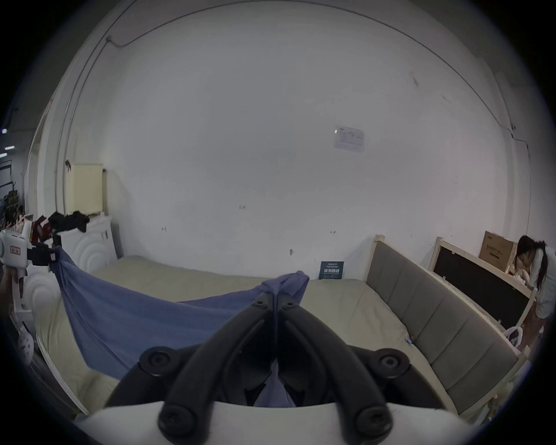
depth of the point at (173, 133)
92.1 centimeters.
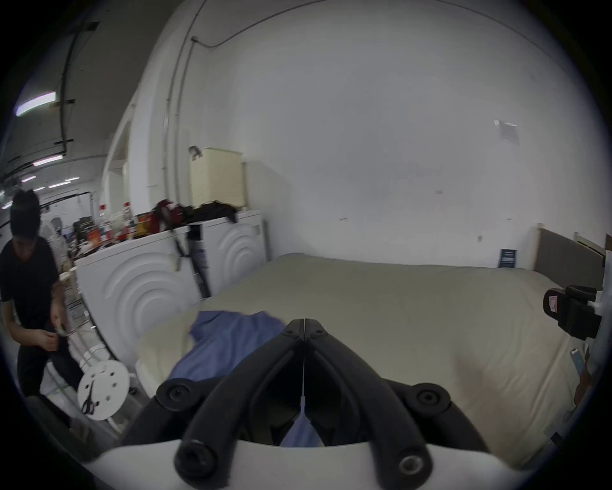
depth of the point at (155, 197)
118.4 centimeters.
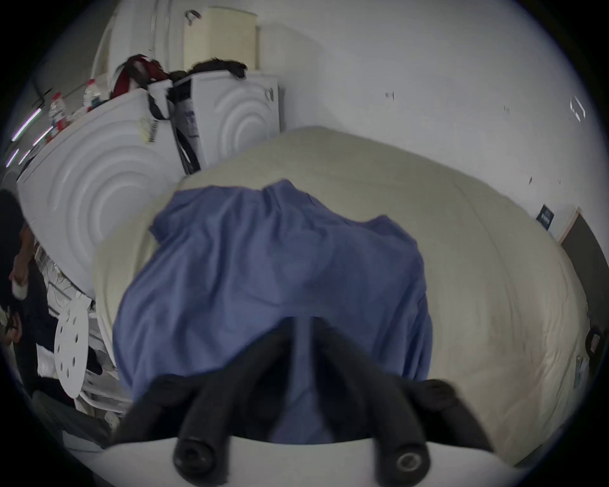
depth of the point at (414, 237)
27.4 centimeters.
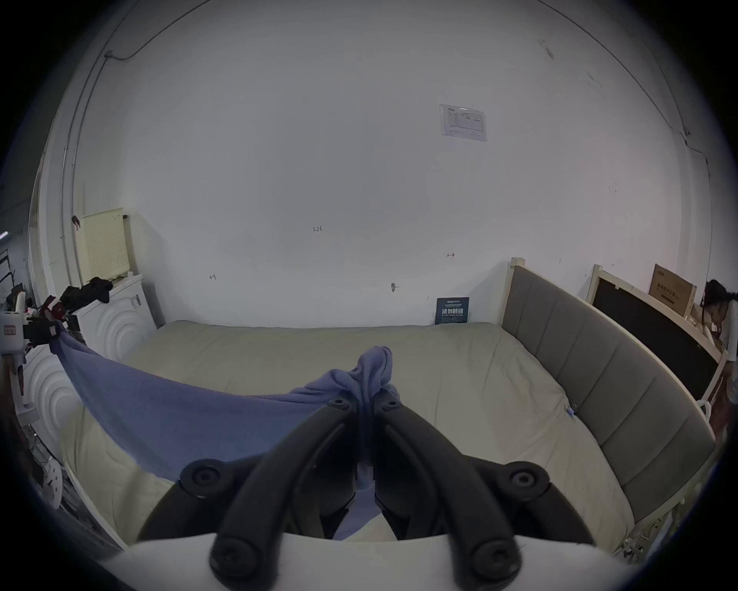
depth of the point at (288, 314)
107.4 centimeters.
